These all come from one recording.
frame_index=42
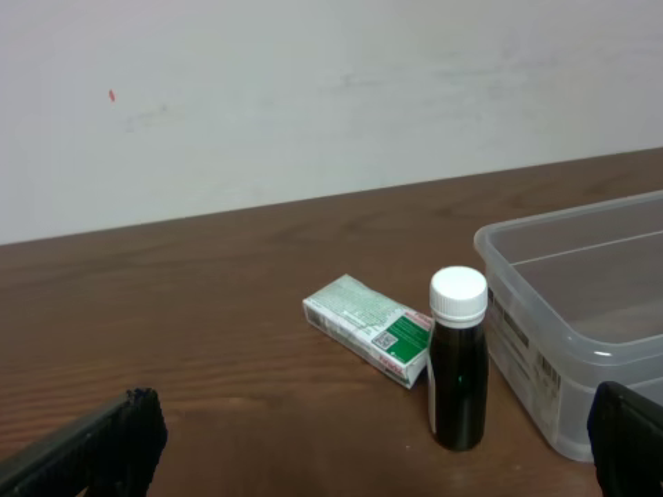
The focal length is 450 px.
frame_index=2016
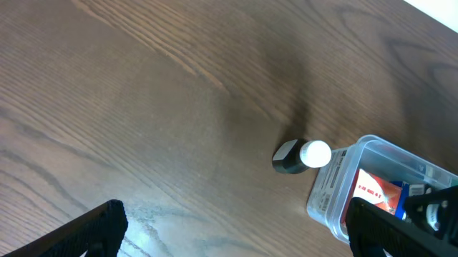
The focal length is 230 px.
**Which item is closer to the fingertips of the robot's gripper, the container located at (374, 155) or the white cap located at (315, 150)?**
white cap

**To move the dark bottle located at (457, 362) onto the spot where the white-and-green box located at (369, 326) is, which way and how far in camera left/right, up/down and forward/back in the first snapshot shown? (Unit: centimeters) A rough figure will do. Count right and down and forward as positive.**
-5, +0, +9

